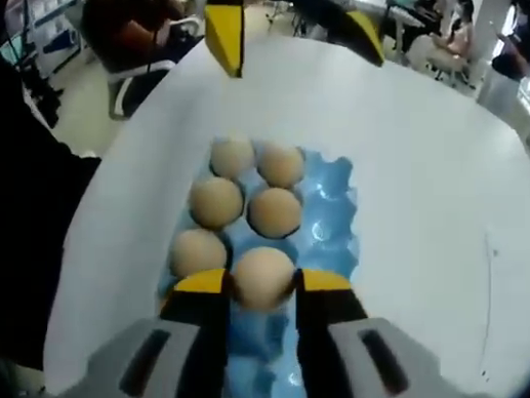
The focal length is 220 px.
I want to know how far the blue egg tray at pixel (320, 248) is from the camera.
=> Around 15 cm
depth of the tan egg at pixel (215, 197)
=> Around 15 cm
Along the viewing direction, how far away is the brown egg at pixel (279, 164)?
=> Around 18 cm
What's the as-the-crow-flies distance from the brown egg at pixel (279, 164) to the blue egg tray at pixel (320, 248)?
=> Around 8 cm
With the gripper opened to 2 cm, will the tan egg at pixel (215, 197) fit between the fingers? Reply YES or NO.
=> NO
